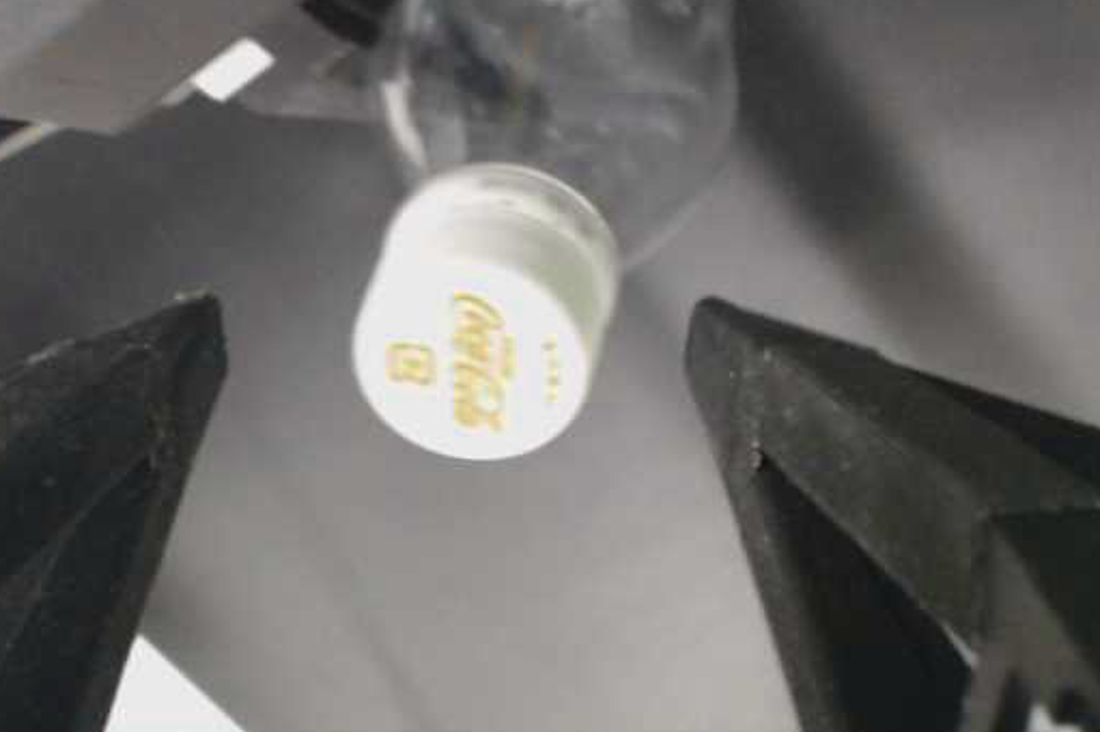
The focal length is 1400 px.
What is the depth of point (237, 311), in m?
0.430
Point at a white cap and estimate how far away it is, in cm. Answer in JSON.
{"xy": [489, 298], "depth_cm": 17.8}
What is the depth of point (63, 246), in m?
0.432
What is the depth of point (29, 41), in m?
0.179
